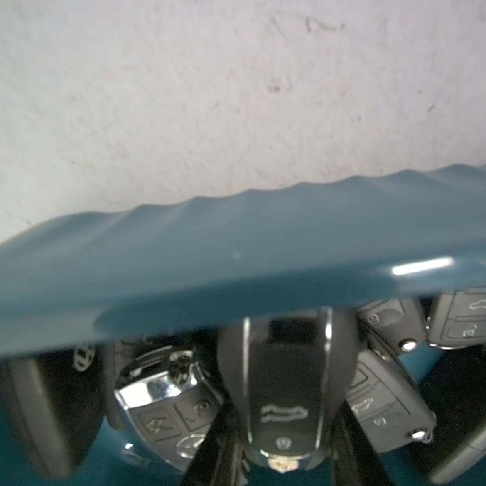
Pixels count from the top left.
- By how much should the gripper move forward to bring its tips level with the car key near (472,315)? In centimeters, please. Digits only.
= 1.1
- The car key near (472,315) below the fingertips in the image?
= no
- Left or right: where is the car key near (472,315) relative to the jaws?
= right
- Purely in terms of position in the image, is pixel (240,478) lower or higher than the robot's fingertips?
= lower
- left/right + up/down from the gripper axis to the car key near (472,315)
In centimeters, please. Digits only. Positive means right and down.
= 6.4, -2.8
